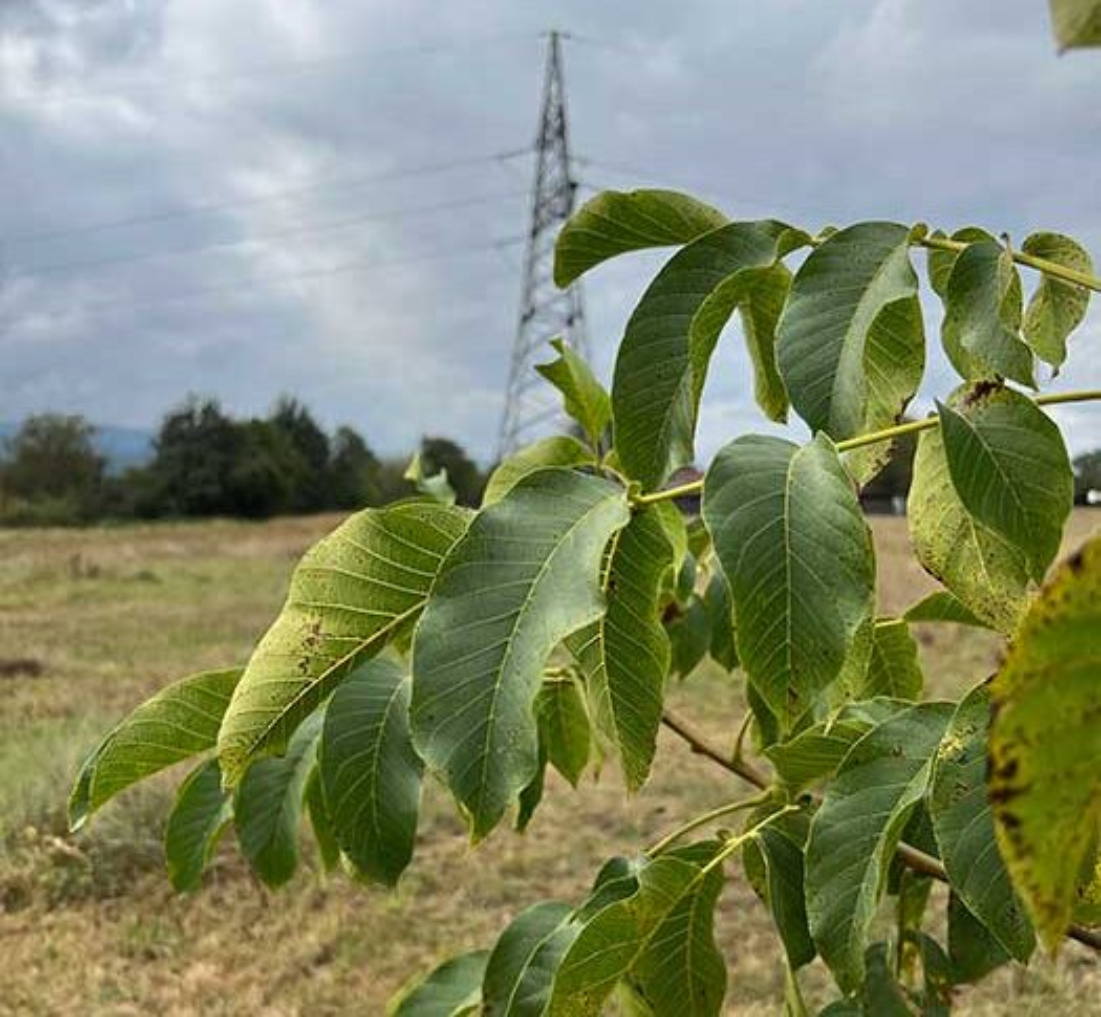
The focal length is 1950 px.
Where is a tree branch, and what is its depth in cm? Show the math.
Pixel: (762, 785)
Opposite edges: (661, 722), (1097, 948)
Size in pixels = √((1097 - 661)² + (948 - 722)²) = 491 px
Actual size ≈ 21.0 cm
Distance from the camera = focal length × actual size / size in pixels = 1950 × 21.0 / 491 = 83.4 cm
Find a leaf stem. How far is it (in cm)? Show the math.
Pixel: (705, 820)
Opposite edges: (646, 850), (766, 791)
Size in pixels = √((766 - 646)² + (850 - 791)²) = 134 px
Actual size ≈ 5.7 cm
Distance from the camera = focal length × actual size / size in pixels = 1950 × 5.7 / 134 = 82.9 cm
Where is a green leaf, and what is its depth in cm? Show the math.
Pixel: (508, 634)
Opposite edges: (475, 839), (567, 470)
Size in pixels = √((567 - 475)² + (839 - 470)²) = 380 px
Actual size ≈ 12.1 cm
Distance from the camera = focal length × actual size / size in pixels = 1950 × 12.1 / 380 = 62.1 cm
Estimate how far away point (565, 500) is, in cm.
64.9
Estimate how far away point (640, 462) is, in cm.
69.0
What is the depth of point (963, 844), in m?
0.646
